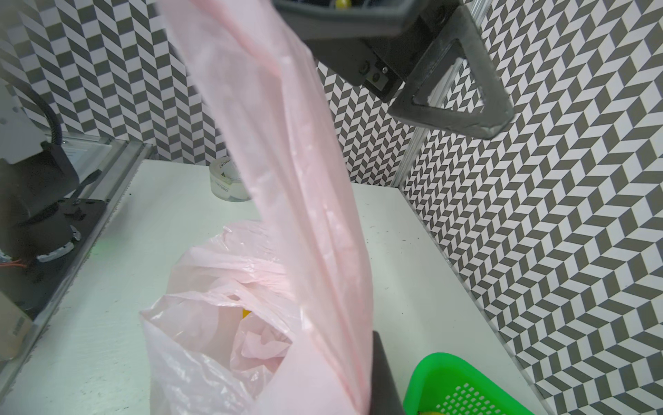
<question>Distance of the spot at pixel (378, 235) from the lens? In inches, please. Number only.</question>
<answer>24.4</answer>
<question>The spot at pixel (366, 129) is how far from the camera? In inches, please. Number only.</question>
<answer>28.1</answer>
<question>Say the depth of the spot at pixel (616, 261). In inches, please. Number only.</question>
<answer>14.1</answer>
